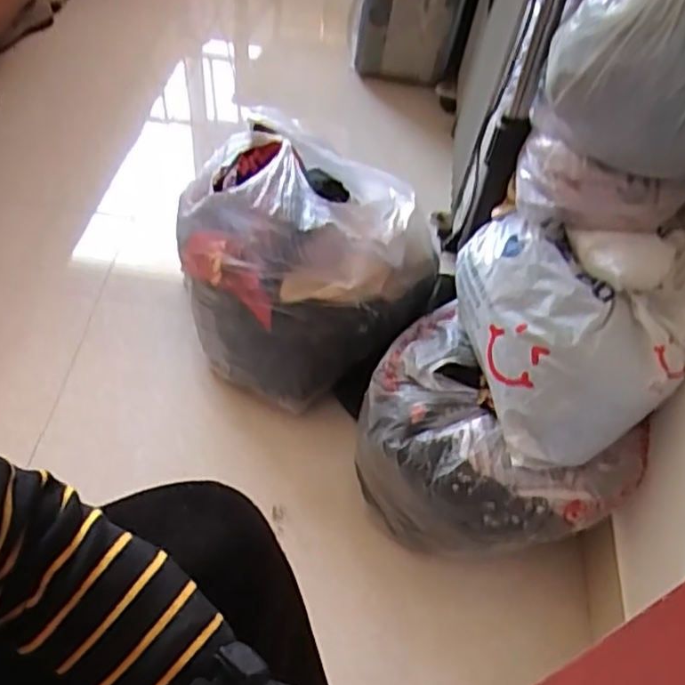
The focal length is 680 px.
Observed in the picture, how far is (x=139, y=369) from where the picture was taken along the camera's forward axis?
1.053 metres

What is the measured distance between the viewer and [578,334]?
748mm

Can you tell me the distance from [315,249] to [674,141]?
1.349ft

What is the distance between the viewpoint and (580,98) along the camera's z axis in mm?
706

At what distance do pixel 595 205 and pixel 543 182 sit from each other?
6.1cm

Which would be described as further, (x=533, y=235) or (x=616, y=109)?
(x=533, y=235)

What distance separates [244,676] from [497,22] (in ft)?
3.848

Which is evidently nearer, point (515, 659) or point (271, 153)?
point (515, 659)

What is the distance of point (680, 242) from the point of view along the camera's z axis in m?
0.800

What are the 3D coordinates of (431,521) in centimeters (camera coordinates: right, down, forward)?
(11.0, 22.7, 83.1)

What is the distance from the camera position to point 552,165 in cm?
80.0

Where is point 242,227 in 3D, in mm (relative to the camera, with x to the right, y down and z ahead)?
(-136, -147, 933)

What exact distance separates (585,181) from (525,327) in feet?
0.538

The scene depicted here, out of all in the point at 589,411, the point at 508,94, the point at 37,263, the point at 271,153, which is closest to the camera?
the point at 589,411

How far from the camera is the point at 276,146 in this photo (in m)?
0.983

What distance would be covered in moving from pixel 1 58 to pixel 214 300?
36.57 inches

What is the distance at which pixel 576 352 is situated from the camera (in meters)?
0.743

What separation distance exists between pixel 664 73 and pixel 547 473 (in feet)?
1.367

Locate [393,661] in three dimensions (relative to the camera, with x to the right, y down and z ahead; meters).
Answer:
(0.064, 0.401, 0.805)

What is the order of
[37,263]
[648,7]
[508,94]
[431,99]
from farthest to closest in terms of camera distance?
[431,99] → [37,263] → [508,94] → [648,7]

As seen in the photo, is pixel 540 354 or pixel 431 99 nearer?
pixel 540 354

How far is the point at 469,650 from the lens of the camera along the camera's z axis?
0.824 meters

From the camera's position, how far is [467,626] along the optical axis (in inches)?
33.44
